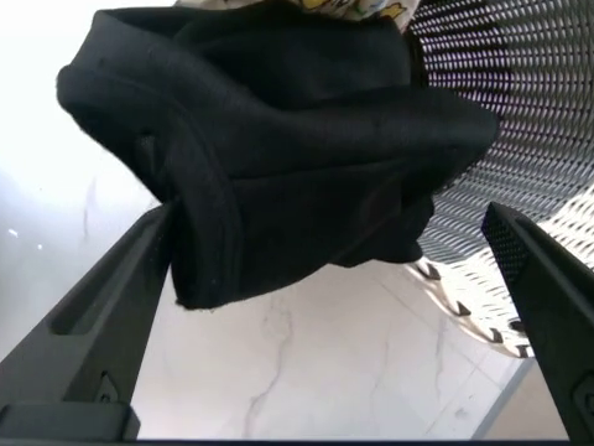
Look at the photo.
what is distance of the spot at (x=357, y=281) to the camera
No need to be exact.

0.73 m

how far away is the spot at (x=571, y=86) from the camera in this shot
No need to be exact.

0.48 m

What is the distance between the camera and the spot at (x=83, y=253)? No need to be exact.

0.56 m

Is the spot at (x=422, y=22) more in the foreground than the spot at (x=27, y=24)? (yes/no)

no

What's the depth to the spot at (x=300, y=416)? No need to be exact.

0.76 m

